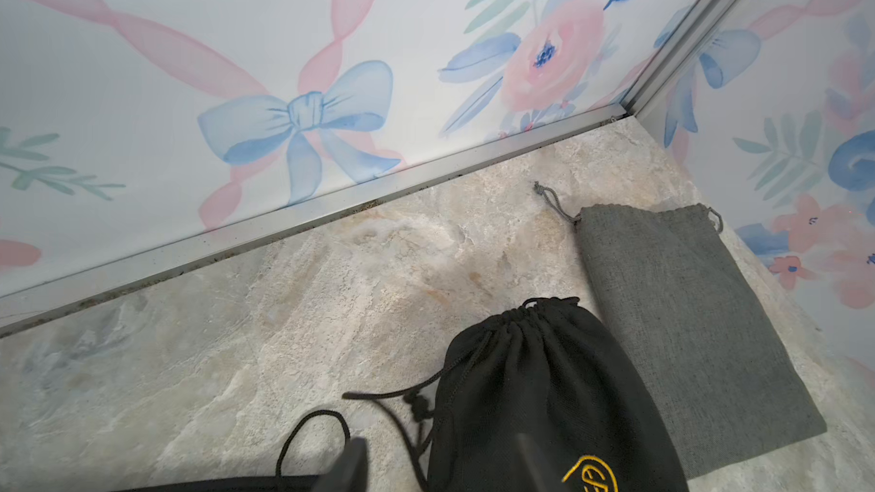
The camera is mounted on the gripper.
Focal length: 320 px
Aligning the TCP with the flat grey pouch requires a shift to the right.
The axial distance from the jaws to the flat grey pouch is 19.7 centimeters.
